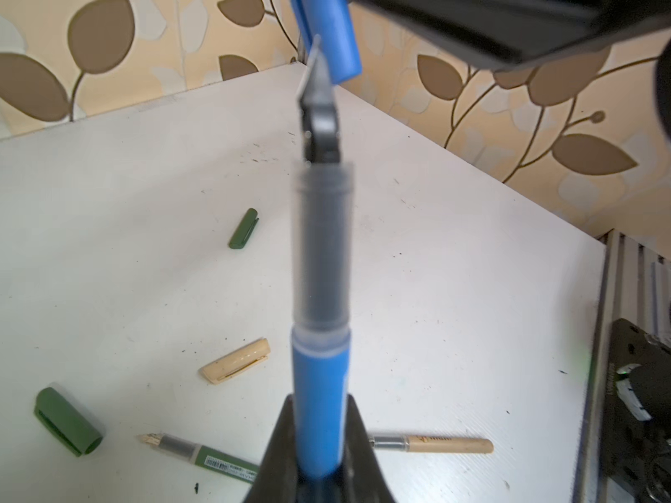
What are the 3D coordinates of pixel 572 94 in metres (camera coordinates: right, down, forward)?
(0.380, -0.236, 0.472)

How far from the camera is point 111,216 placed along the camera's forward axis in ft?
1.014

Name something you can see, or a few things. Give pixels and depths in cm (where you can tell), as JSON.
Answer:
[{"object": "blue pen", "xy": [321, 378]}, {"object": "table", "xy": [48, 261], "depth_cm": 26.4}]

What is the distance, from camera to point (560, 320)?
14.41 inches

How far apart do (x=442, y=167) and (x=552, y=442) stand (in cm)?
39.3

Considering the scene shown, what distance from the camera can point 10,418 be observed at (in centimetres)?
19.3

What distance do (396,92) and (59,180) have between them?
0.620 meters

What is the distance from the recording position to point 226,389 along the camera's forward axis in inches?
9.31

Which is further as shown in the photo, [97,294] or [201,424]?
[97,294]

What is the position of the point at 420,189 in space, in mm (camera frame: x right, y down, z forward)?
(136, -95, 465)

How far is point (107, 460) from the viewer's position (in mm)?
193

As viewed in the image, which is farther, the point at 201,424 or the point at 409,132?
the point at 409,132

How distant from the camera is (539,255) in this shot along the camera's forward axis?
431 mm

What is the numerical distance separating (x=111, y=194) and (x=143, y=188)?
0.034 metres

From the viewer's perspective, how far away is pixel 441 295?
0.348m

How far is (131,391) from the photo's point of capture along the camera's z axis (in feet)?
0.720

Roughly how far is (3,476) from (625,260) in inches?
29.66

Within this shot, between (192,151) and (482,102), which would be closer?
(192,151)
